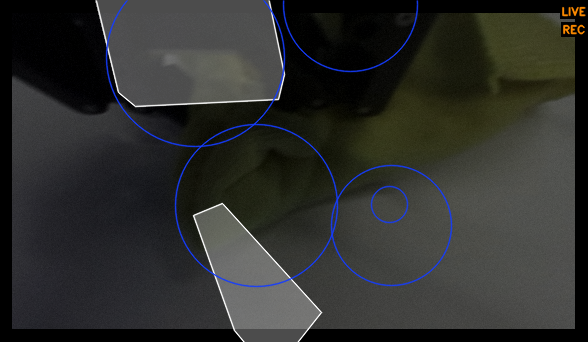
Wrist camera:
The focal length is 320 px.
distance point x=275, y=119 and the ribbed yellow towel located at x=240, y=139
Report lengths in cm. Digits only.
1.5
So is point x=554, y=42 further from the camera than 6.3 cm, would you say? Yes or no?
Yes
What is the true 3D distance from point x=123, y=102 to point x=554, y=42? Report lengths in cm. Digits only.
18.5
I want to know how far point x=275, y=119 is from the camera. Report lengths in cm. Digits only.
12.3
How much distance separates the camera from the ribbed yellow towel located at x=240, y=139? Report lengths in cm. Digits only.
11.9
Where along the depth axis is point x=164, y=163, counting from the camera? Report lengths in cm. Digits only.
15.8
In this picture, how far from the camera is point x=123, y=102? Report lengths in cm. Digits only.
12.3
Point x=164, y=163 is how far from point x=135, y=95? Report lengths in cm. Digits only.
4.7
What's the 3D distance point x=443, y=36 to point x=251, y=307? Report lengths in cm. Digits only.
15.0
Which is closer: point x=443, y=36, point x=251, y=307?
point x=251, y=307
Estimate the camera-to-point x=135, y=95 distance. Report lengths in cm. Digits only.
11.7
